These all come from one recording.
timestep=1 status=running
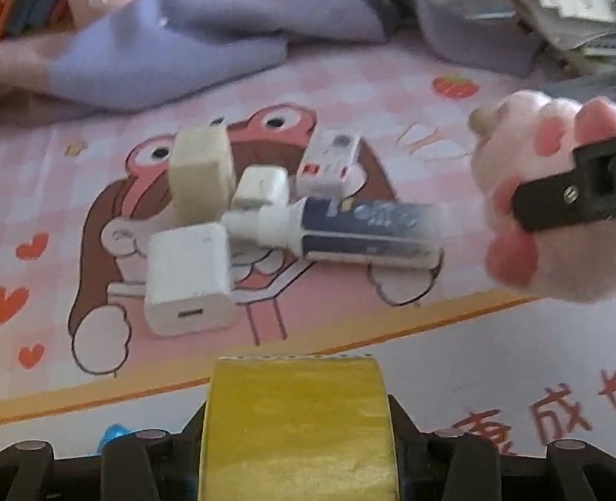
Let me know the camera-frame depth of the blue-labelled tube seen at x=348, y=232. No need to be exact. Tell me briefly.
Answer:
273 millimetres.
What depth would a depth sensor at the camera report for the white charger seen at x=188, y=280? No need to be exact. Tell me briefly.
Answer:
About 263 millimetres.
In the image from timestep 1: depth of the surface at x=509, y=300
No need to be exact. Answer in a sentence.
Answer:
The surface at x=509, y=300 sits about 268 millimetres away.
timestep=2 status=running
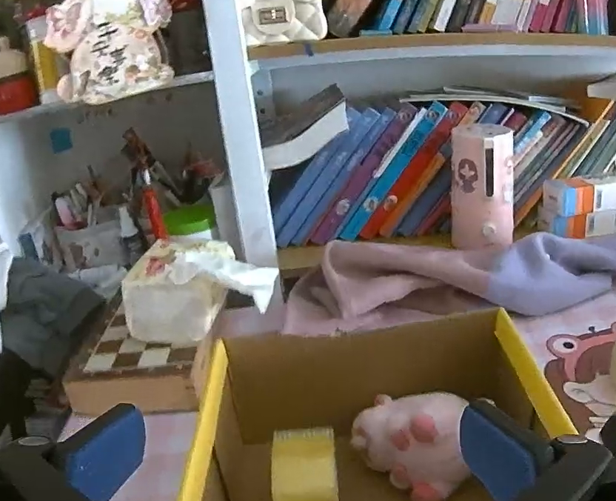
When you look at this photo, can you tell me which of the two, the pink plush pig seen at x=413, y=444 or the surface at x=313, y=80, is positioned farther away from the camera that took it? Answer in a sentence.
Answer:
The surface at x=313, y=80 is further.
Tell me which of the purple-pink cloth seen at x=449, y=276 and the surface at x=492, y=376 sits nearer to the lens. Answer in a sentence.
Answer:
The closer one is the surface at x=492, y=376.
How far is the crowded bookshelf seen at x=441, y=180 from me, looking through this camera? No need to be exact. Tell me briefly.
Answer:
Approximately 756 millimetres.
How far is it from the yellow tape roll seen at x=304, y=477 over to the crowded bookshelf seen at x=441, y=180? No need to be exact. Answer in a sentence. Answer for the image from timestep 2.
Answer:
They're about 516 millimetres apart.
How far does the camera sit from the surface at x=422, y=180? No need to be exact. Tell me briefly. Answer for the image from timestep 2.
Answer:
757 millimetres or so.
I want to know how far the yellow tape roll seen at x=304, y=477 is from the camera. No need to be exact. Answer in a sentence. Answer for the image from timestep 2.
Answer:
The camera is 345 millimetres from the yellow tape roll seen at x=304, y=477.
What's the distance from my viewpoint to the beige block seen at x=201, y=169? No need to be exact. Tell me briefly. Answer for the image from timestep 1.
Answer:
Around 289 millimetres.
